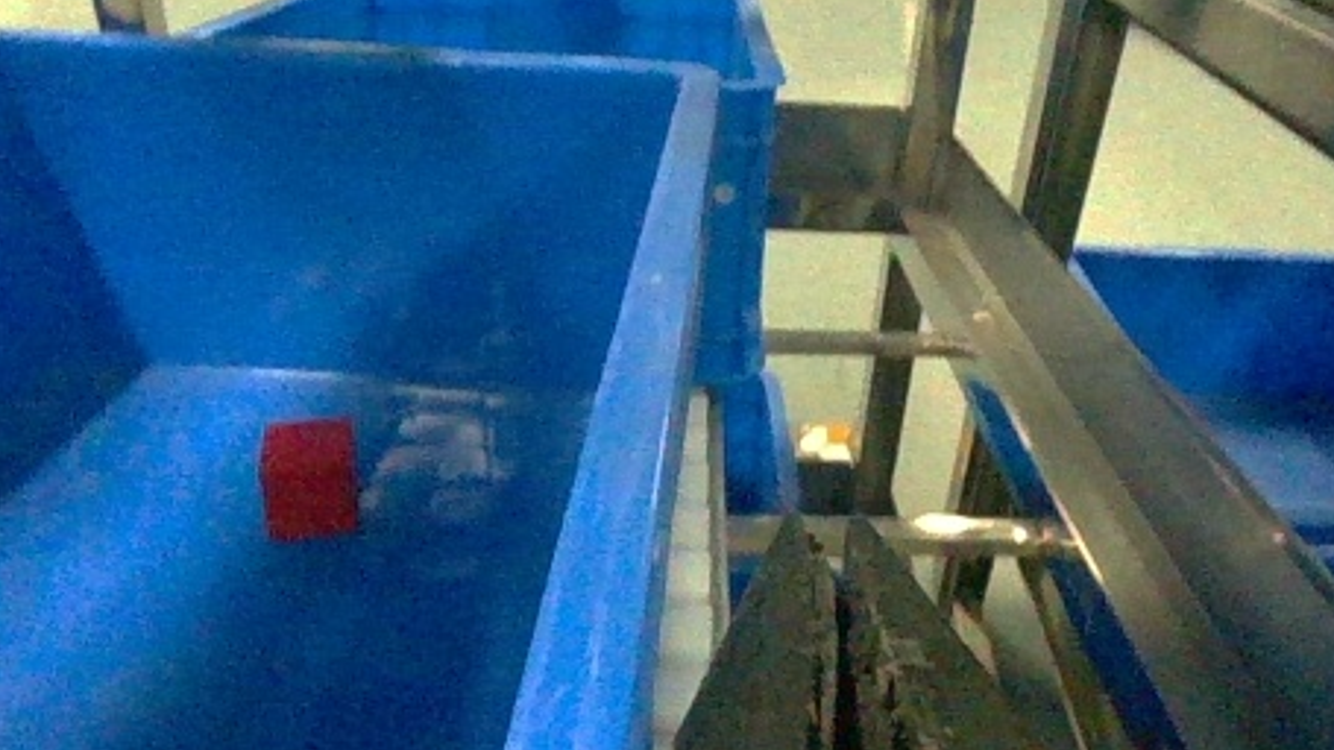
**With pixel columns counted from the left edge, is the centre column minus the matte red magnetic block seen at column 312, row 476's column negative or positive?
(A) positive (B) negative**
(A) positive

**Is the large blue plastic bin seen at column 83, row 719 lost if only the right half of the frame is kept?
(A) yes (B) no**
(A) yes

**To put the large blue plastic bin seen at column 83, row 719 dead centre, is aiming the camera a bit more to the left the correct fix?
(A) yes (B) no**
(A) yes

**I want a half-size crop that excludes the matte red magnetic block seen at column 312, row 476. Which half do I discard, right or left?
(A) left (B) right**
(A) left

